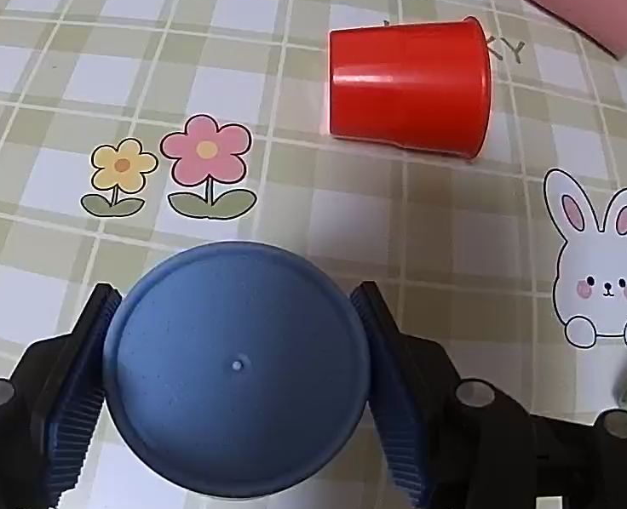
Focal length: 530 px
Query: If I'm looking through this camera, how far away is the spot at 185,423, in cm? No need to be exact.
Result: 10 cm.
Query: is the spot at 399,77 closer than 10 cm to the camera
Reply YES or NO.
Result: NO.
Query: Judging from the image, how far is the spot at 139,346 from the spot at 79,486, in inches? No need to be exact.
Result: 5 in.
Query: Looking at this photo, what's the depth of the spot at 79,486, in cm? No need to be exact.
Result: 18 cm.
